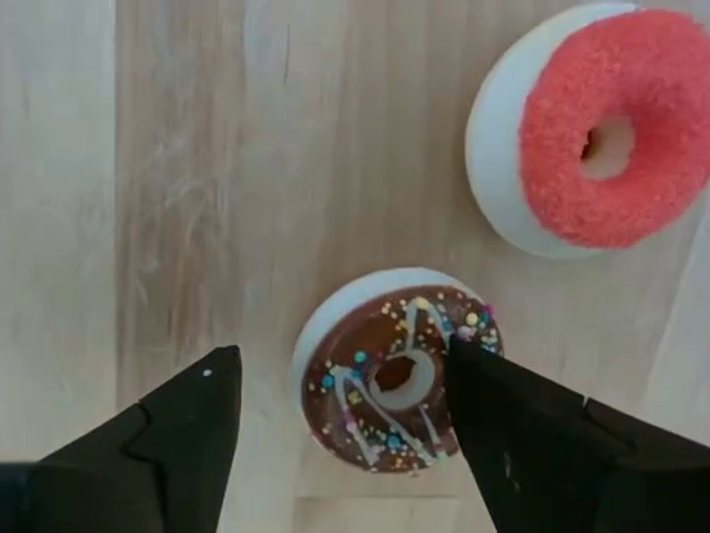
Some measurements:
<question>To bring the small red donut near x=601, y=126 horizontally closer to the small brown sprinkled donut near x=388, y=388, is moving it leftward in the image the wrong way? Answer in JSON.</question>
<answer>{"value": "no"}</answer>
<question>If the robot exchanged the positions of the small red donut near x=601, y=126 and the small brown sprinkled donut near x=388, y=388, would the small brown sprinkled donut near x=388, y=388 appear on the right or left of the small red donut near x=601, y=126? Answer in JSON.</question>
<answer>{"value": "right"}</answer>
